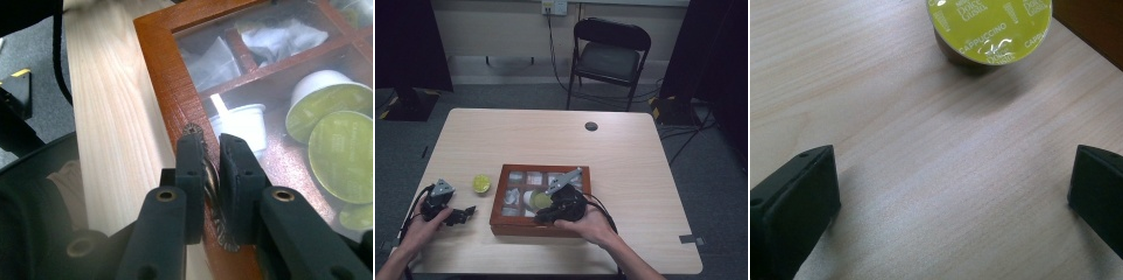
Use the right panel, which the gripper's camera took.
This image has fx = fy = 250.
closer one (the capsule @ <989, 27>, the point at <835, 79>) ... The capsule @ <989, 27>
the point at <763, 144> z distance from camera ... 0.11 m
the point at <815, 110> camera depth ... 0.12 m
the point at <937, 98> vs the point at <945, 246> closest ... The point at <945, 246>
